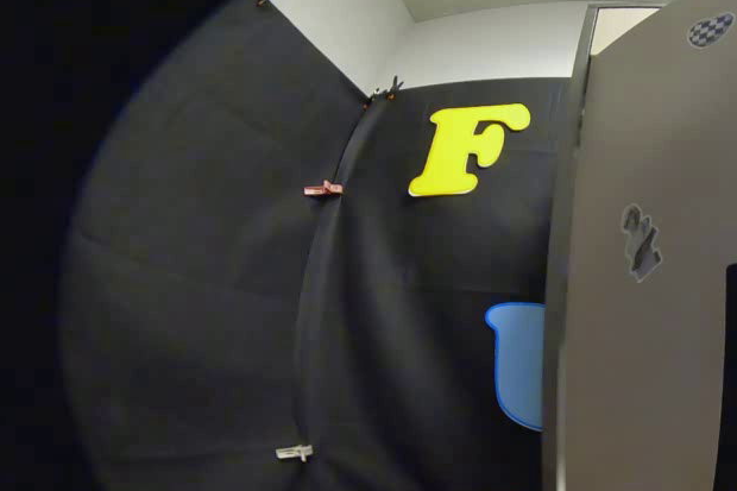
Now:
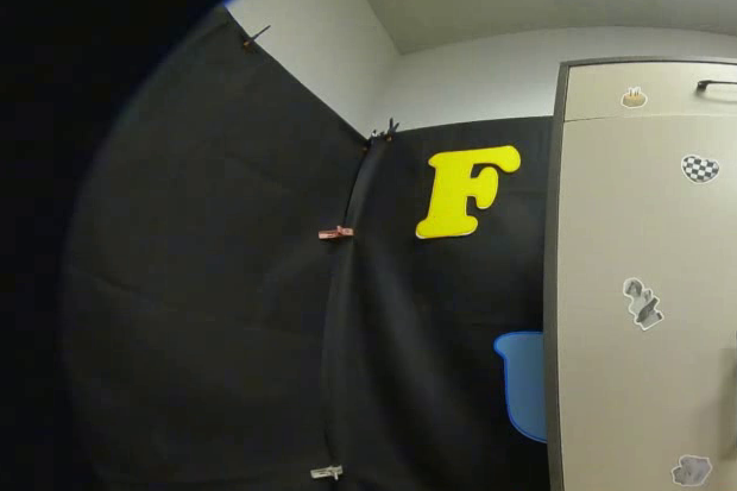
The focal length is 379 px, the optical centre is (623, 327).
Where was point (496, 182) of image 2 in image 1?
[501, 140]
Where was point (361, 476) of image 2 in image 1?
[333, 458]
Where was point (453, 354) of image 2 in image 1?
[440, 326]
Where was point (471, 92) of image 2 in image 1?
[483, 51]
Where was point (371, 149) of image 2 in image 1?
[371, 106]
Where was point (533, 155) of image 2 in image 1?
[543, 114]
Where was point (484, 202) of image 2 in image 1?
[486, 160]
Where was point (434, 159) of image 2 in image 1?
[436, 116]
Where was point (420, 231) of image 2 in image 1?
[413, 188]
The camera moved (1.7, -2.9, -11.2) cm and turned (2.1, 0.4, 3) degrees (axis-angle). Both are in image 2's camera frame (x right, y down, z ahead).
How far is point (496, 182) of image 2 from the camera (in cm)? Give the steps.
Match in image 1: (501, 140)
Lens distortion: too large to triangulate
Depth by eye ≈ 93.6 cm
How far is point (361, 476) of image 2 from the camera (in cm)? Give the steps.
Match in image 1: (333, 458)
Lens distortion: too large to triangulate
Depth by eye ≈ 69.9 cm
